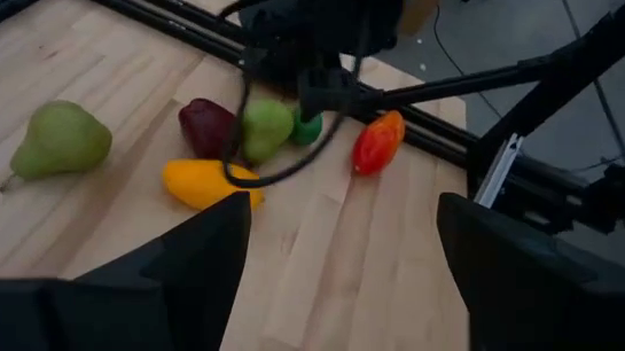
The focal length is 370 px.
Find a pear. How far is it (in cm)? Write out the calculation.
Position in the image: (65, 145)
Edges: (42, 106), (58, 173)
Size in the image = √((58 - 42)² + (173 - 106)²) = 69 px
True size ≈ 7.1 cm
Distance from the camera = focal length · true size / size in the image = 370 · 7.1 / 69 = 38.1 cm
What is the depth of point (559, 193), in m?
0.66
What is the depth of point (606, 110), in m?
2.79
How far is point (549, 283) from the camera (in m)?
0.07
